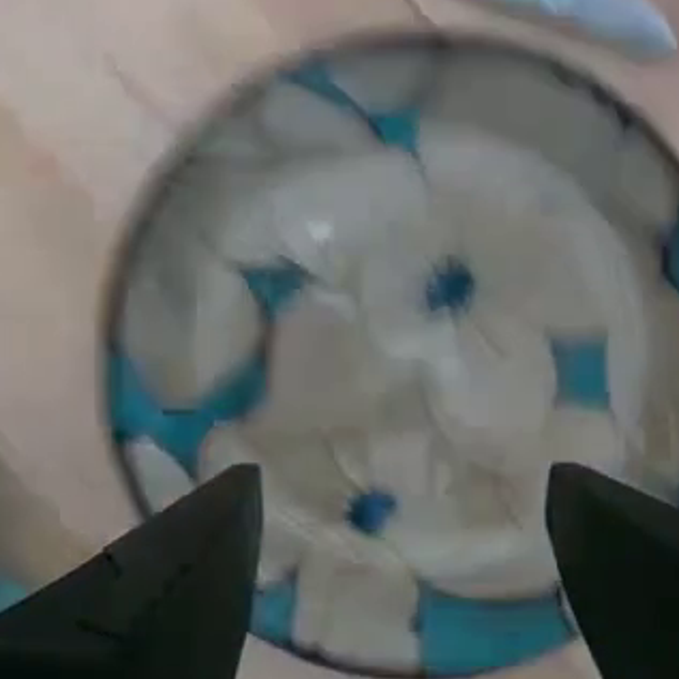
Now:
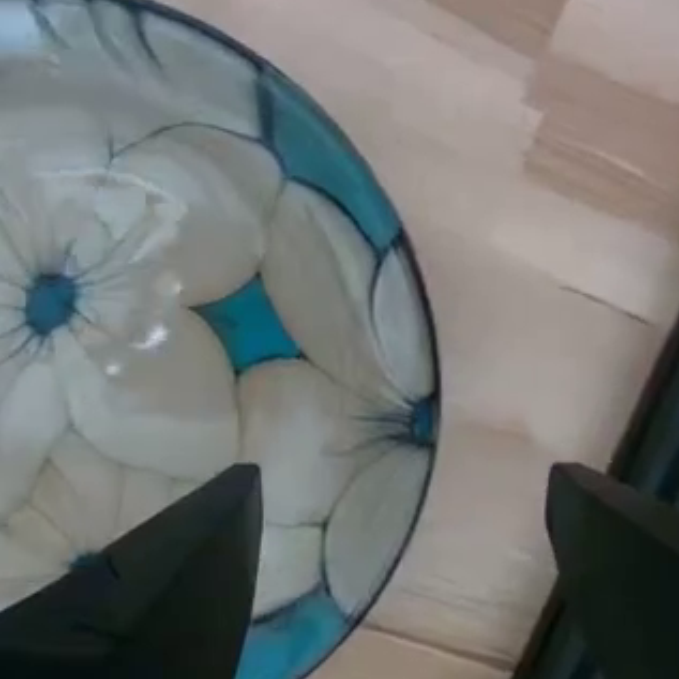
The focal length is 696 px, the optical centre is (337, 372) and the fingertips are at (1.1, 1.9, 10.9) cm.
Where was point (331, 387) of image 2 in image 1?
[623, 445]
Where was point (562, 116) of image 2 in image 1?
out of view
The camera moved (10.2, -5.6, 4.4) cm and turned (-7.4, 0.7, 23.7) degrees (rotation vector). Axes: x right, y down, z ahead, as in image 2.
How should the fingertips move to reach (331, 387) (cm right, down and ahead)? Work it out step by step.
Same point in image 1: (623, 445)
Lens distortion: small
Without the rotation = (623, 445) rotated by (7.4, -0.7, -23.7) degrees = (602, 238)
Shift in x = 602 - 331 = 271 px
Pixels from centre = 602 - 337 = 265 px
Depth = (focal length · move right - pixels from centre · move ahead) / shift = (696 · 10.2 - 265 · 4.4) / 271 = (7099.2 - 1166) / 271 = 5933.2 / 271 = 21.9 cm
Right of the camera = (x - centre x) · depth / focal length = (331 - 337) · 21.9 / 696 = -0.2 cm
Down from the camera = (y - centre y) · depth / focal length = (387 - 372) · 21.9 / 696 = 0.5 cm
From the fingertips = (right, down, depth) - fingertips = (-0.2, 0.5, 21.9) - (1.1, 1.9, 10.9) = (-1.3, -1.4, 11.0) cm
Would the fingertips close on that exact spot? no
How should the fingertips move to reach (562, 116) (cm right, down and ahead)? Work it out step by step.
Same point in image 1: out of view, so can't triangulate
Estimated depth ≈ 22.5 cm
Right of the camera = (x - centre x) · depth / focal length = (562 - 337) · 22.5 / 696 = 7.3 cm
Down from the camera = (y - centre y) · depth / focal length = (116 - 372) · 22.5 / 696 = -8.3 cm
From the fingertips = (right, down, depth) - fingertips = (7.3, -8.3, 22.5) - (1.1, 1.9, 10.9) = (6.2, -10.2, 11.6) cm
Would the fingertips close on that exact spot? no
